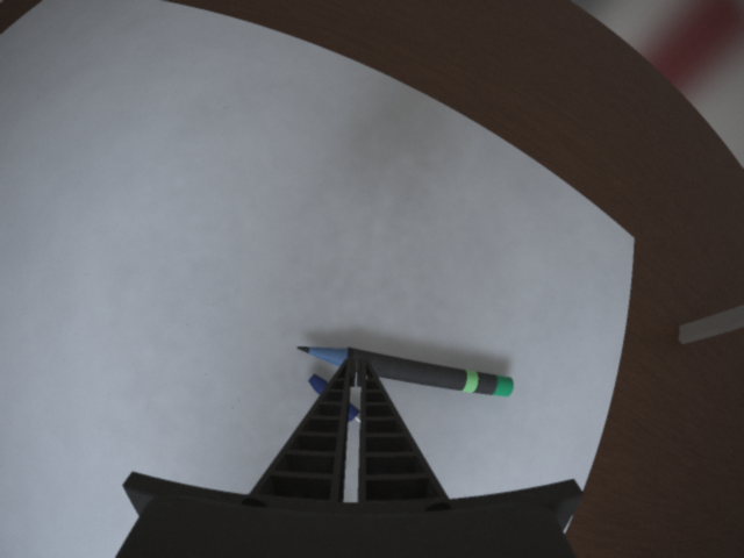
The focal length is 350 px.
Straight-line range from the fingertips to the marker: 8.3 cm.
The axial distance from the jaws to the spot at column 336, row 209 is 12.8 cm.
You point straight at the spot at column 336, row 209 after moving 1.8 cm left and 5.5 cm up.
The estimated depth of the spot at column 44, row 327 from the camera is 17.7 cm.
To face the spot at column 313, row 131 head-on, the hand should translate 4.0 cm left and 11.9 cm up.
